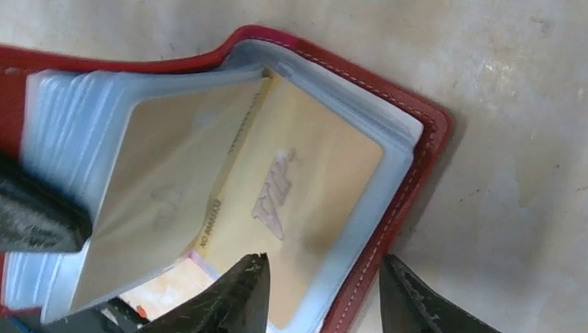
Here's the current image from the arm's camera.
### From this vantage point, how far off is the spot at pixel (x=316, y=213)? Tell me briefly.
Roughly 151 millimeters from the viewpoint.

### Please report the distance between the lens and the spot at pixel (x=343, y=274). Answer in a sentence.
The spot at pixel (x=343, y=274) sits about 150 millimeters away.

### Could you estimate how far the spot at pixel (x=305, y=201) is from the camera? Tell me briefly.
Somewhere near 152 millimeters.

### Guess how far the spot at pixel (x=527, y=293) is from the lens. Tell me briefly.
127 millimeters from the camera.

